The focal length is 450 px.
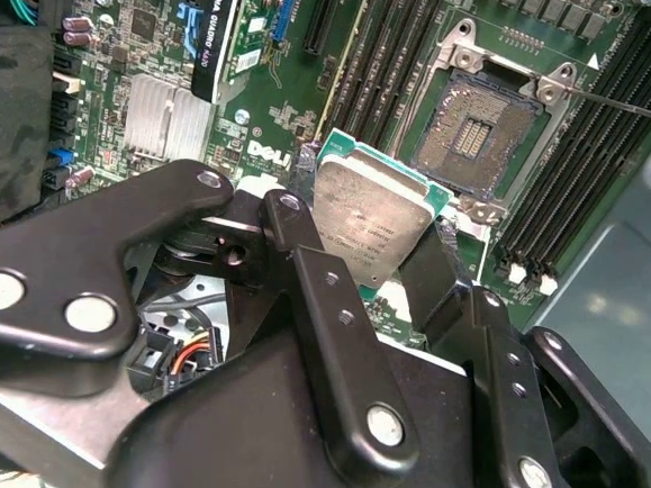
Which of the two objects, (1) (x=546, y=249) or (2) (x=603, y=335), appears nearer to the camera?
(2) (x=603, y=335)

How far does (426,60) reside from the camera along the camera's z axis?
0.220 m

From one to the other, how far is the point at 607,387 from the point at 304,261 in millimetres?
195

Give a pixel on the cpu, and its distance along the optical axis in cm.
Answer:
[373,216], 15.2 cm

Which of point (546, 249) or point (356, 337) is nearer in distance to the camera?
point (356, 337)

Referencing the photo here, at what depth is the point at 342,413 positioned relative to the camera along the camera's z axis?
64 mm

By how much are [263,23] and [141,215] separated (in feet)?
0.445

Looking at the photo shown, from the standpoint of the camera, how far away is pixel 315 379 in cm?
7.3

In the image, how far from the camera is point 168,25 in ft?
0.746

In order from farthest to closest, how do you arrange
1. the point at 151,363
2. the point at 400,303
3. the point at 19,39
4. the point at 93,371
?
the point at 400,303 > the point at 151,363 > the point at 19,39 > the point at 93,371

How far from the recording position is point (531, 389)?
91 millimetres

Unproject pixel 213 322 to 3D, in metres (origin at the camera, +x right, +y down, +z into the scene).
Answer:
(-0.079, 0.055, 0.315)

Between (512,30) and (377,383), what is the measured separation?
0.673 ft

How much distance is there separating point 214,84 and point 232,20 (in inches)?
0.97

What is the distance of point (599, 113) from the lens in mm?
224

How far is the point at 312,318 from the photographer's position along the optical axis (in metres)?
0.079

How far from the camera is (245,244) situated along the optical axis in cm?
11.0

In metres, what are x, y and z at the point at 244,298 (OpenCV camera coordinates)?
(-0.021, 0.014, 0.116)
